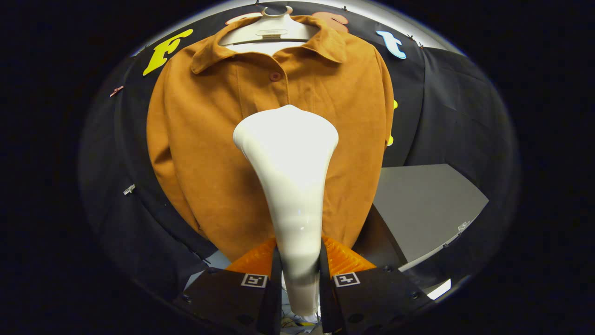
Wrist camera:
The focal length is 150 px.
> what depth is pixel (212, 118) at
15.9 centimetres.
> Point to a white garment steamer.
(288, 158)
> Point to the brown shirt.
(209, 153)
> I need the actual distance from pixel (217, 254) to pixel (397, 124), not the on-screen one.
184.1 centimetres.
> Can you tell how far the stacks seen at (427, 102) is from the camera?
I can't find the stacks in this picture.
